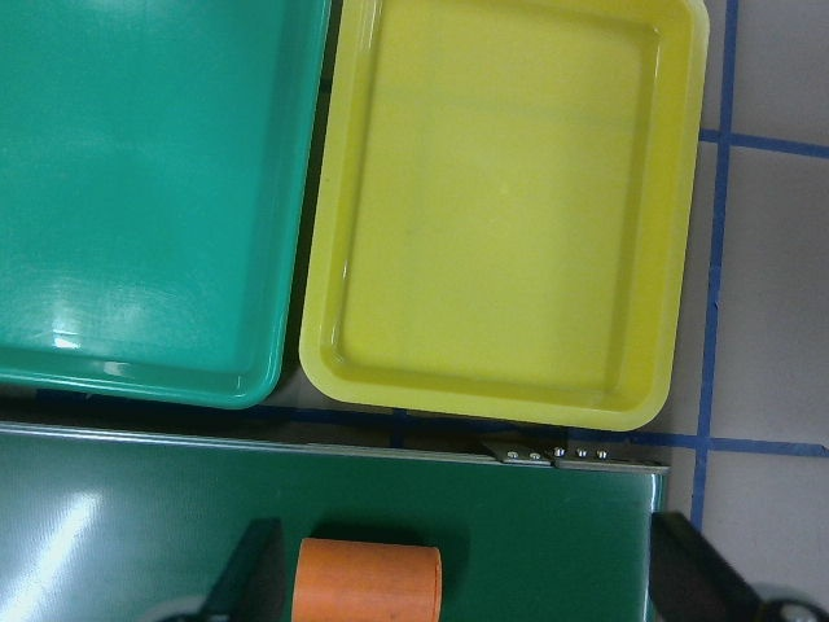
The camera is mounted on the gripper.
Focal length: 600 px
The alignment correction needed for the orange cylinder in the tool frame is 51 mm to the left and 119 mm down.
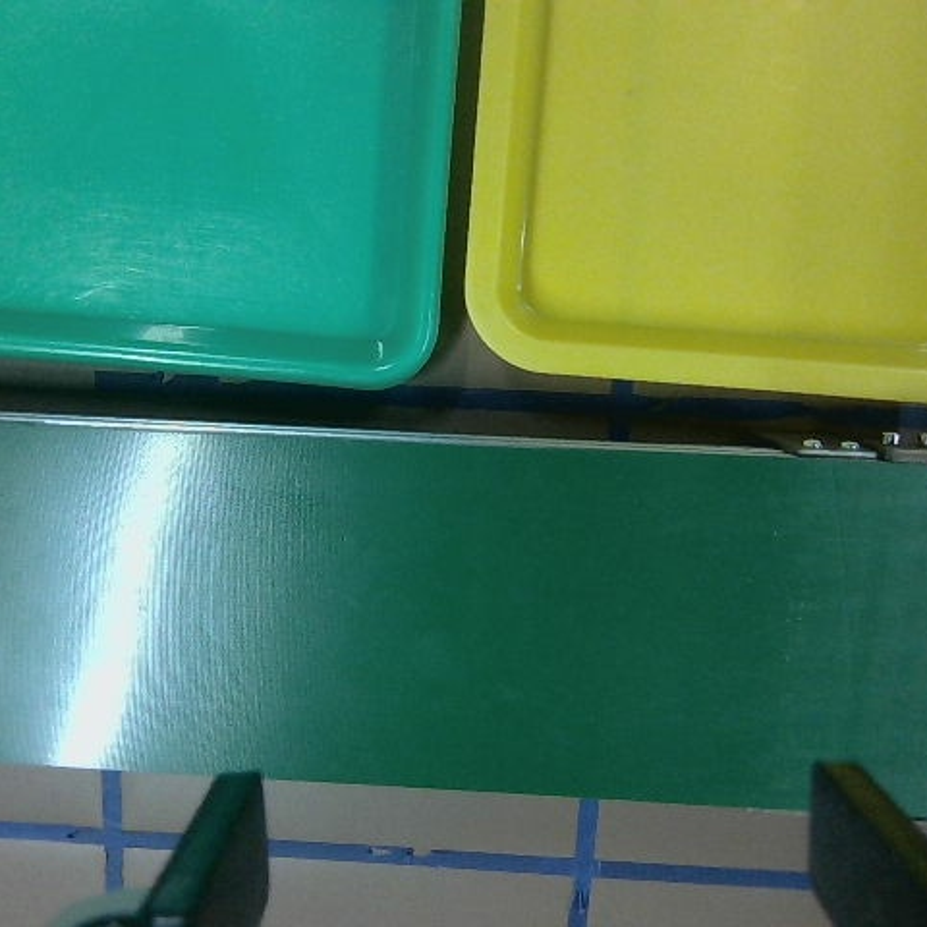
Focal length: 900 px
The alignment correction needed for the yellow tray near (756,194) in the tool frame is 116 mm to the right and 150 mm up.
